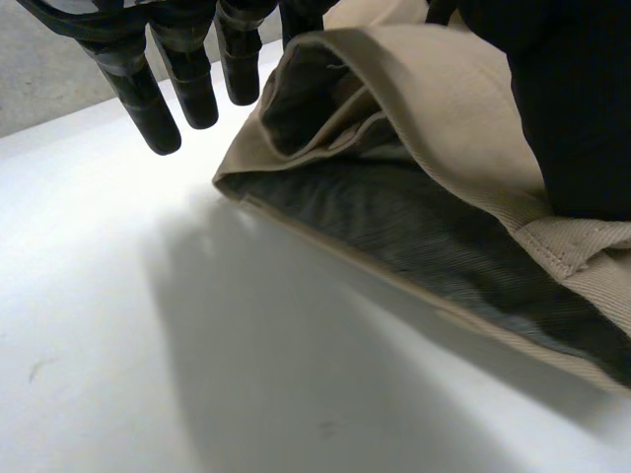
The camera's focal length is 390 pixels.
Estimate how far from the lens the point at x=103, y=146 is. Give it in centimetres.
44.2 centimetres.
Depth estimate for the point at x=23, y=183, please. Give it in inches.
16.1 inches.
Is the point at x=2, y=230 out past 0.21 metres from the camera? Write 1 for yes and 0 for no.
1
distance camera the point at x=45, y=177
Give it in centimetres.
40.9 centimetres.
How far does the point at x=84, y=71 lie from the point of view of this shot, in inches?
20.9 inches.
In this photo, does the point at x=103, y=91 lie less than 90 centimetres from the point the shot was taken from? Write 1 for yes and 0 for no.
1
